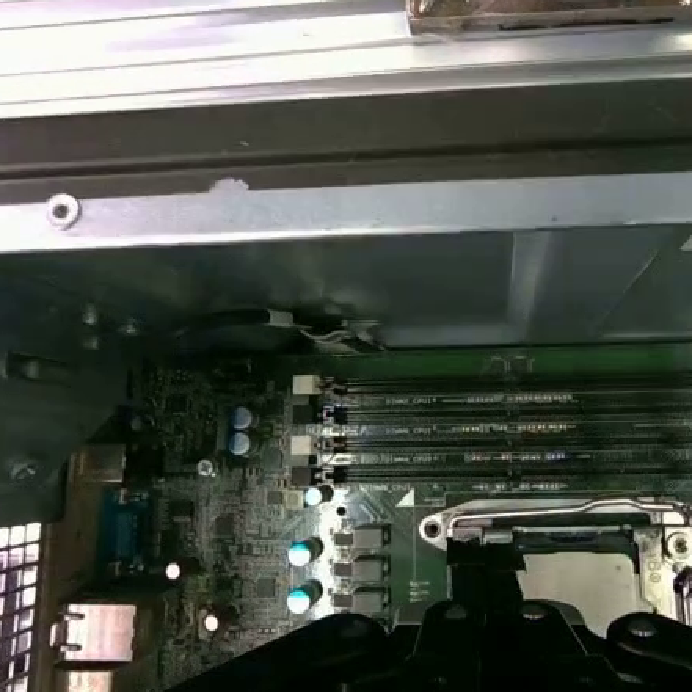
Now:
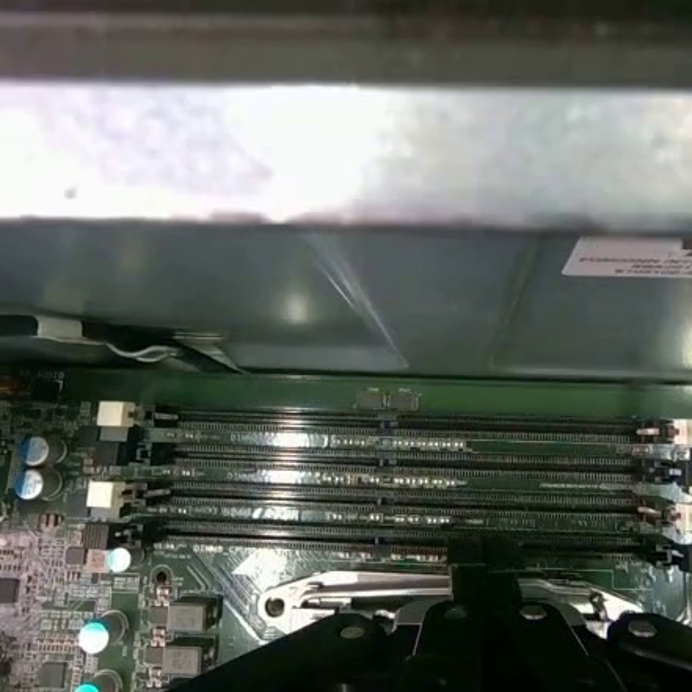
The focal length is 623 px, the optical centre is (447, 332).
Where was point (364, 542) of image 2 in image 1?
[499, 475]
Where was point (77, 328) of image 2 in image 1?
[290, 318]
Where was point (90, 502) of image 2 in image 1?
[292, 452]
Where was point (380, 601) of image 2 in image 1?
[515, 521]
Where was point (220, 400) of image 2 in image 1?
[376, 373]
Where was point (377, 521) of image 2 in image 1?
[507, 460]
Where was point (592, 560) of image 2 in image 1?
[679, 481]
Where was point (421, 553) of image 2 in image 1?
[544, 481]
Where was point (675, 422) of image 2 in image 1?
out of view
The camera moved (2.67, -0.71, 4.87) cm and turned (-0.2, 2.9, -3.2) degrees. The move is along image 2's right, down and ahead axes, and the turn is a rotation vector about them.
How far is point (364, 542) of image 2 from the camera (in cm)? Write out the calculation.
Same point in image 1: (499, 475)
Lens distortion: small
With the camera's turn undone = (499, 475) rotated by (0.2, -2.9, 3.2) degrees = (459, 474)
Parallax in x = 459 − 364 = 95 px
Pixels from centre = 459 − 447 = 12 px
Depth = (focal length × move right − pixels from centre × move ahead) / parallax = (623 × 2.67 − 12 × 4.87) / 95 = (1663.41 − 58.44) / 95 = 1604.97 / 95 = 16.9 cm
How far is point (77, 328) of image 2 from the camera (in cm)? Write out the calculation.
Same point in image 1: (290, 318)
Lens distortion: small
With the camera's turn undone = (290, 318) rotated by (0.2, -2.9, 3.2) degrees = (257, 306)
Parallax in x = 257 − 77 = 180 px
Pixels from centre = 257 − 447 = -190 px
Depth = (focal length × move right − pixels from centre × move ahead) / parallax = (623 × 2.67 − (-190) × 4.87) / 180 = (1663.41 − (-925.3)) / 180 = 2588.71 / 180 = 14.4 cm
